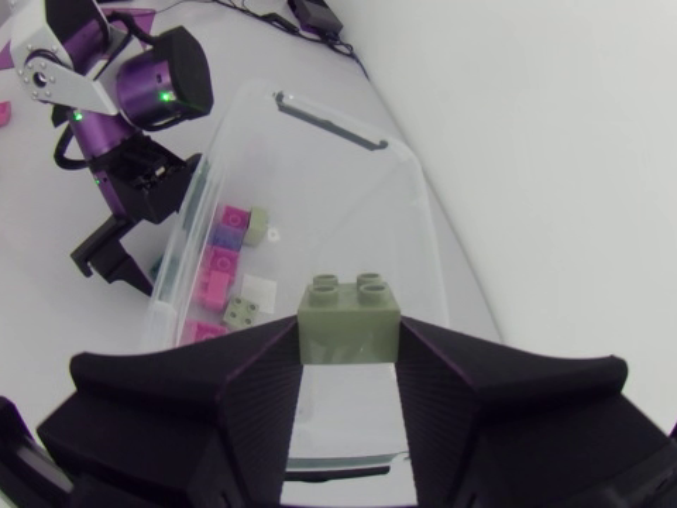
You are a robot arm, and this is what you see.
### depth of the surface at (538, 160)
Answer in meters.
about 0.453 m

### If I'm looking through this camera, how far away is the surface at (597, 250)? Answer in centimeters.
about 38.4 cm

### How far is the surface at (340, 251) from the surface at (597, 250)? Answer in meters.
about 0.403 m

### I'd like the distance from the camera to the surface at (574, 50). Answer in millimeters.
about 343 mm

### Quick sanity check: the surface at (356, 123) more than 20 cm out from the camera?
yes

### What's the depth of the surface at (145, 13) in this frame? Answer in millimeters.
about 466 mm

